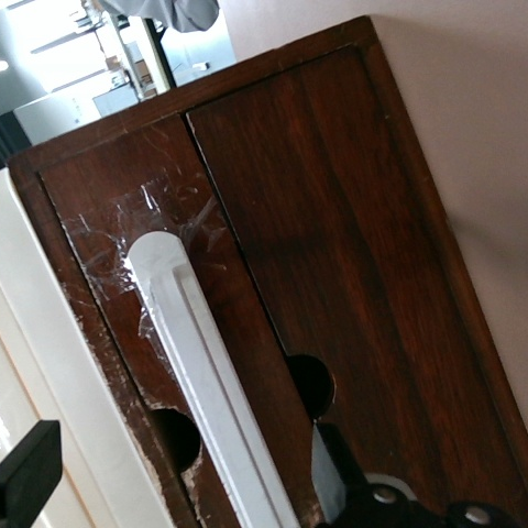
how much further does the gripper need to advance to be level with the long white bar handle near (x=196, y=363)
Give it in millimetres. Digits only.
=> 42
